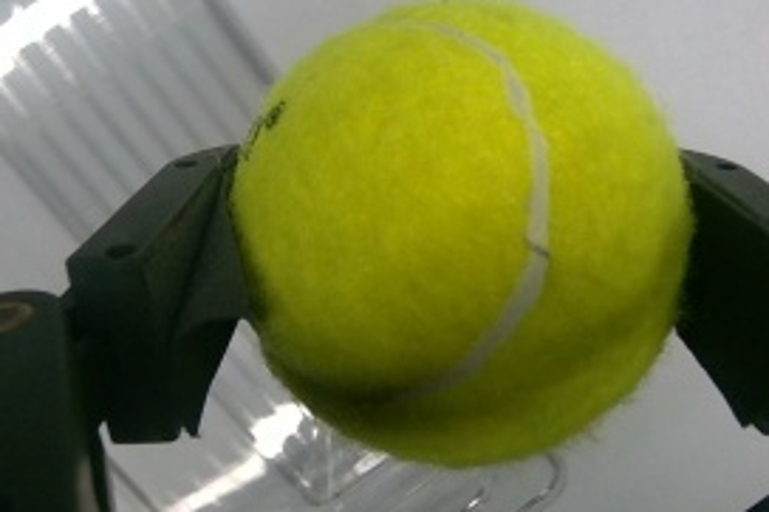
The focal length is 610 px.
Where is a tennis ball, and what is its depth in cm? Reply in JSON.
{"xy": [462, 196], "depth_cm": 7.7}
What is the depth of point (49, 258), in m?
0.218
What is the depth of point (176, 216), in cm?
8.4
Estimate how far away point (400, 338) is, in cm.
8.0
